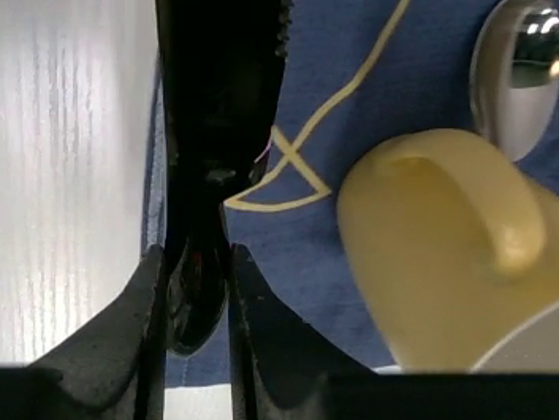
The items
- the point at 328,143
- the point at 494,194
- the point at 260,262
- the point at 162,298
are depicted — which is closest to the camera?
the point at 162,298

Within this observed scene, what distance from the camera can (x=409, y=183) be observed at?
0.22 meters

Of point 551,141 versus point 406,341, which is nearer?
point 406,341

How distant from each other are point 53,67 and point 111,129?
3.0 cm

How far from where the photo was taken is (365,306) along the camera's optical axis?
29.4 centimetres

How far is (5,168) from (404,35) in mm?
147

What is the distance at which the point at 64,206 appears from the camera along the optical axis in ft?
0.73

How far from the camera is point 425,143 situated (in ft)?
0.61

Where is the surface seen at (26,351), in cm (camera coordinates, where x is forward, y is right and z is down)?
(25.6, -10.8, 6.1)

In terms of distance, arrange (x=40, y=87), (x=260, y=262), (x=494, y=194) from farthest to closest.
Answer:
1. (x=260, y=262)
2. (x=40, y=87)
3. (x=494, y=194)

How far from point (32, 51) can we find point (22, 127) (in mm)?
27

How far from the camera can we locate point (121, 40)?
0.19 m

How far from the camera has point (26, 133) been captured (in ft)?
0.65

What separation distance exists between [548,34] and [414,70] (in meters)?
0.05

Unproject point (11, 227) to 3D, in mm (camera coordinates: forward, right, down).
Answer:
(219, -99, 7)

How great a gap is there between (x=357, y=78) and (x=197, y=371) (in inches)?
5.98

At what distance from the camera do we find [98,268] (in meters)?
0.24

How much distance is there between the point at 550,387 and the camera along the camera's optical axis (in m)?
0.04

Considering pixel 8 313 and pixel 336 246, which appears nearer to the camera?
pixel 8 313

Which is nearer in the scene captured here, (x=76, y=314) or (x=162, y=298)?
(x=162, y=298)

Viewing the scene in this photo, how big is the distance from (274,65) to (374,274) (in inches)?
5.65

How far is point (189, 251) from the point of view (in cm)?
13.2

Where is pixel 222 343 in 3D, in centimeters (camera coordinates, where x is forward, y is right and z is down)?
(28.1, -2.6, 6.0)
